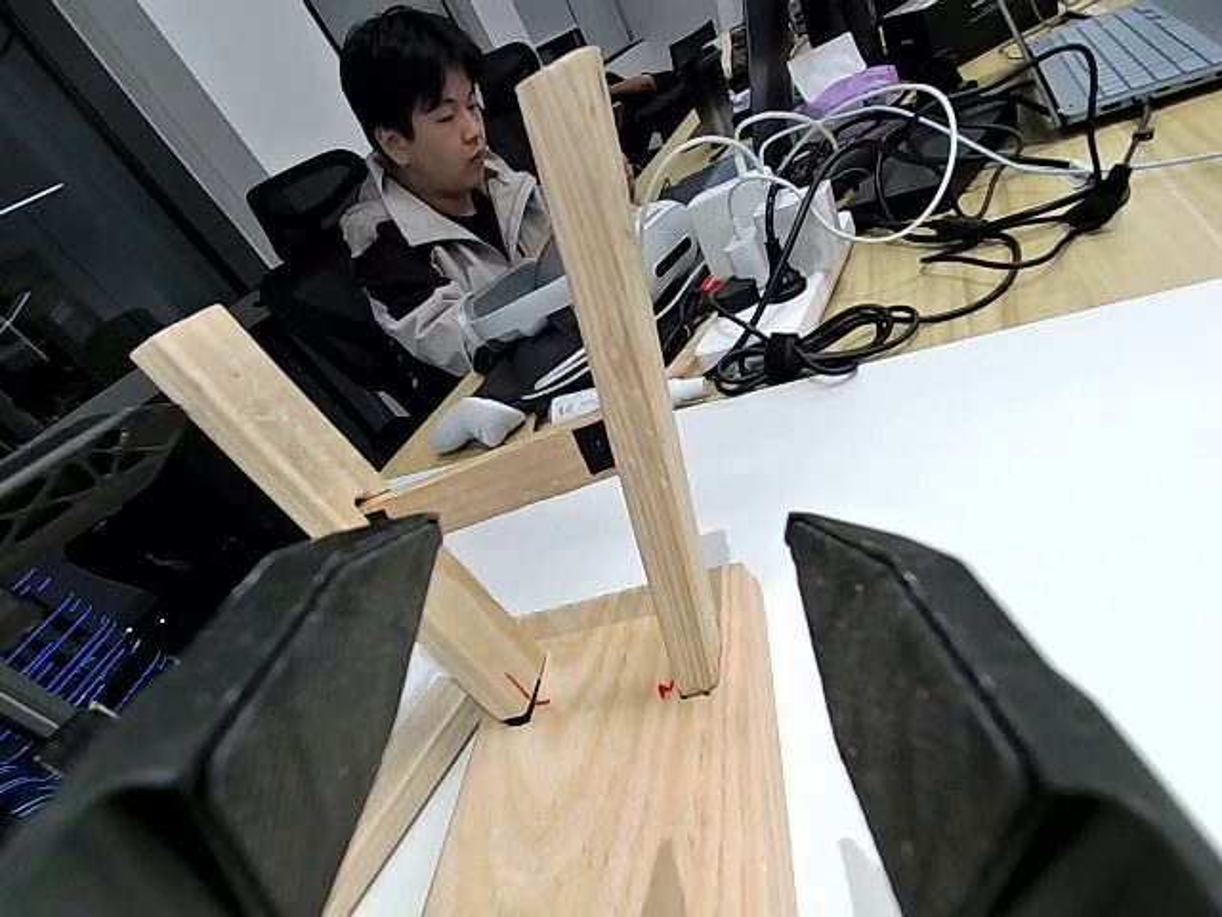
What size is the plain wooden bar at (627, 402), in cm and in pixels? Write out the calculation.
Physical size ≈ 21.6 cm
Edges: (557, 62), (688, 694)
Size in pixels = √((688 - 557)² + (694 - 62)²) = 645 px
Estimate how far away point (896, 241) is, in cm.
51.4
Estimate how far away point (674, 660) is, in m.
0.23
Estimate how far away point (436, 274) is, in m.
0.96
